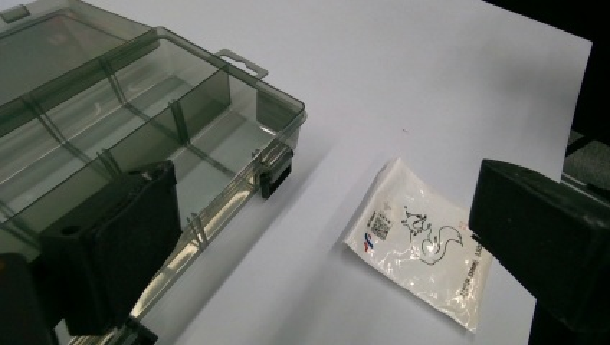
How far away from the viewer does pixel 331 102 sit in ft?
0.854

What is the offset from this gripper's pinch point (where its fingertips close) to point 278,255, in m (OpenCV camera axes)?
(-0.026, 0.046, 0.071)

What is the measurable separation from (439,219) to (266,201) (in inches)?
4.60

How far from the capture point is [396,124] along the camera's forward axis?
0.256m

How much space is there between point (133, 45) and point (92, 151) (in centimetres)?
7.8

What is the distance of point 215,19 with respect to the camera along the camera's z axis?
30.3cm

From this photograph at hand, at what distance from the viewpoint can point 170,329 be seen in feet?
0.507

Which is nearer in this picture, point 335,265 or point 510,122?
point 335,265

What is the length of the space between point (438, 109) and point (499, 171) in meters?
0.210

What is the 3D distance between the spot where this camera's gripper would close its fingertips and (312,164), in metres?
0.111

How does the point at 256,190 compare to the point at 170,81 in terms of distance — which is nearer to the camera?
the point at 256,190

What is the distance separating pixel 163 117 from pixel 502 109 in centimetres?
28.5

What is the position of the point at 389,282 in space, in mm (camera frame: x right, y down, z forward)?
(49, 64, 182)

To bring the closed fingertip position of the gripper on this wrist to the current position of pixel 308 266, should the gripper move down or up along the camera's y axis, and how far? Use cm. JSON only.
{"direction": "down", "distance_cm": 5.3}

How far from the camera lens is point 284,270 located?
0.585 ft

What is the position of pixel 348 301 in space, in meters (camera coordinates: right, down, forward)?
(0.024, 0.072, 0.174)

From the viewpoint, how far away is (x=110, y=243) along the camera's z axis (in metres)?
0.061

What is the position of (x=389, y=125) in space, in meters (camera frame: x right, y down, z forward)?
(0.068, -0.038, 0.254)

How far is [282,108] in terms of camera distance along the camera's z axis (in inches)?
8.23

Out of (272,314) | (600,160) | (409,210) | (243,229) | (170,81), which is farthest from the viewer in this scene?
(600,160)

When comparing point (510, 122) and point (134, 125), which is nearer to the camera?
point (134, 125)

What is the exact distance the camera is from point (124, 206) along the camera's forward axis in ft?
0.218

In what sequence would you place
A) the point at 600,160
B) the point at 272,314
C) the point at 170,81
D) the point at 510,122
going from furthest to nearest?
the point at 600,160 > the point at 510,122 > the point at 170,81 > the point at 272,314

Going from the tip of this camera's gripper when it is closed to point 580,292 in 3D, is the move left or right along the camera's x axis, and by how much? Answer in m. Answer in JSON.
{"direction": "right", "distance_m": 0.044}

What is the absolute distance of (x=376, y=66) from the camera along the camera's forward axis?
295 mm

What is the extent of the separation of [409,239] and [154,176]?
165mm

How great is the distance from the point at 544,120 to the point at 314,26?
0.776 ft
